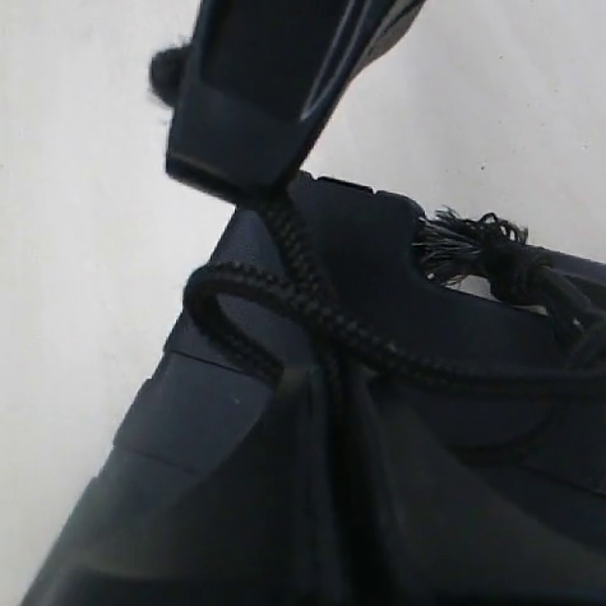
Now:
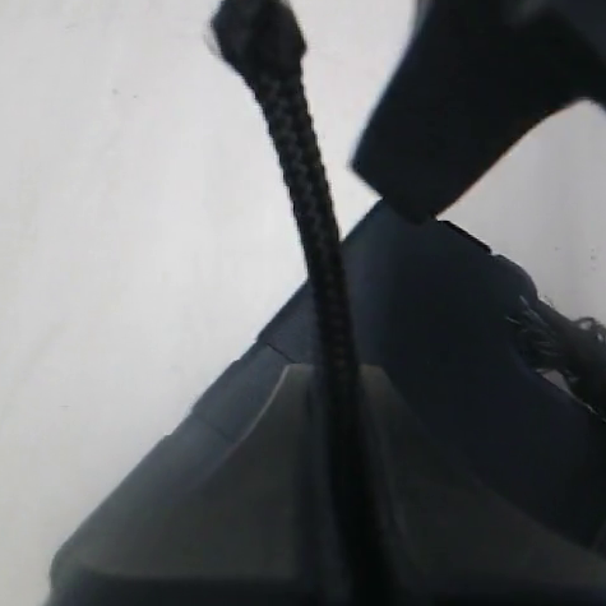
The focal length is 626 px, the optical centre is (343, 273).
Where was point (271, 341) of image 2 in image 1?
[178, 347]
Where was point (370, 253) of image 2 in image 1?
[253, 230]
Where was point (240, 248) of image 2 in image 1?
[139, 275]
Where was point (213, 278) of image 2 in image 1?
[121, 314]
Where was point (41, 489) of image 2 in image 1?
[8, 581]
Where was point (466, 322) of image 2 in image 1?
[365, 263]
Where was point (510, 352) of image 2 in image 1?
[415, 276]
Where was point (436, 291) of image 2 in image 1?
[328, 244]
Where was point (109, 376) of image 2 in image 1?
[43, 447]
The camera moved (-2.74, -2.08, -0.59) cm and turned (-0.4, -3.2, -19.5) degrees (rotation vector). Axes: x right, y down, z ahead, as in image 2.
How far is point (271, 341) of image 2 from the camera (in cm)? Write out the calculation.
Same point in image 1: (178, 347)
Lens distortion: small
With the camera's turn undone = (178, 347) rotated by (0.4, 3.2, 19.5) degrees = (200, 289)
Parallax in x = 200 - 271 = -71 px
Pixels from centre = 200 - 343 = -143 px
Depth = (focal length · move right - pixels from centre · move ahead) / parallax = (626 · (-2.74) - (-143) · (-0.59)) / (-71) = (-1715.24 - 84.37) / (-71) = -1799.61 / (-71) = 25.3 cm
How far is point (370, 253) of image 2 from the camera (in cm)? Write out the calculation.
Same point in image 1: (253, 230)
Lens distortion: small
With the camera's turn undone = (253, 230) rotated by (0.4, 3.2, 19.5) degrees = (308, 204)
Parallax in x = 308 - 370 = -62 px
Pixels from centre = 308 - 343 = -35 px
Depth = (focal length · move right - pixels from centre · move ahead) / parallax = (626 · (-2.74) - (-35) · (-0.59)) / (-62) = (-1715.24 - 20.65) / (-62) = -1735.89 / (-62) = 28.0 cm
